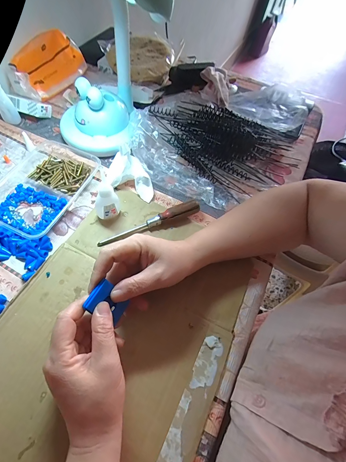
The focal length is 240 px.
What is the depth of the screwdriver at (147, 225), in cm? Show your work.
Edge pixels: (97, 243), (199, 205)
Real size across the line of sight ≈ 15.7 cm
Size in the image = sqrt((199 - 97)^2 + (243 - 205)^2) = 109 px
Distance from the camera = focal length * real size / size in the image = 240 * 15.7 / 109 = 34.6 cm
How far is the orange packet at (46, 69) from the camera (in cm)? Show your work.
Edge pixels: (14, 92), (73, 42)
Real size across the line of sight ≈ 16.0 cm
Size in the image = sqrt((73 - 14)^2 + (92 - 42)^2) = 77 px
Distance from the camera = focal length * real size / size in the image = 240 * 16.0 / 77 = 49.9 cm
